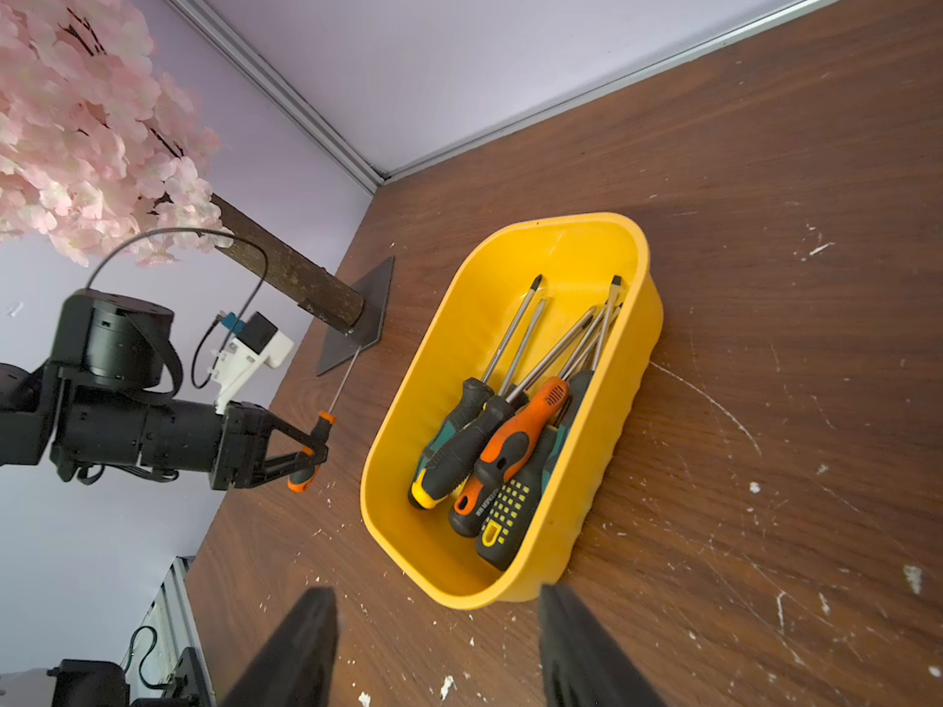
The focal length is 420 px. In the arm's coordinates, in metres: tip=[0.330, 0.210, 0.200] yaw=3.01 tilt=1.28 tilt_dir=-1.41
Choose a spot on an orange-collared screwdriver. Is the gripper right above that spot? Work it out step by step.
Orange-collared screwdriver: at (305, 474)
Where the gripper would land: (693, 686)
Offset right in the image: about -0.295 m
Offset up in the image: about 0.183 m
Image right, in the arm's axes = (cos(yaw), sin(yaw)) = (cos(3.01), sin(3.01)) = (-0.991, 0.131)
Image up, in the arm's axes = (-sin(yaw), cos(yaw)) = (-0.131, -0.991)
Move = offset right * image right + offset up * image up = -0.295 * (-0.991, 0.131) + 0.183 * (-0.131, -0.991) = (0.268, -0.220) m
Target = tip + move = (0.330, 0.210) + (0.268, -0.220) = (0.598, -0.010) m
Length of the move = sqrt(0.268^2 + (-0.220)^2) = 0.347 m
Lined up (within 0.02 m)? 0.347 >= 0.02, so no
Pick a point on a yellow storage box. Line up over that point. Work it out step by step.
Yellow storage box: at (581, 250)
Where the gripper would land: (693, 686)
Offset right in the image: about 0.029 m, after correcting for the viewing angle (in raw pixels, the point is left of the landing spot)
Offset up in the image: about 0.244 m
Image right, in the arm's axes = (cos(yaw), sin(yaw)) = (cos(3.01), sin(3.01)) = (-0.991, 0.131)
Image up, in the arm's axes = (-sin(yaw), cos(yaw)) = (-0.131, -0.991)
Move = offset right * image right + offset up * image up = 0.029 * (-0.991, 0.131) + 0.244 * (-0.131, -0.991) = (-0.061, -0.238) m
Target = tip + move = (0.330, 0.210) + (-0.061, -0.238) = (0.269, -0.028) m
Length of the move = sqrt((-0.061)^2 + (-0.238)^2) = 0.246 m
Already lined up (within 0.02 m)? 0.246 >= 0.02, so no
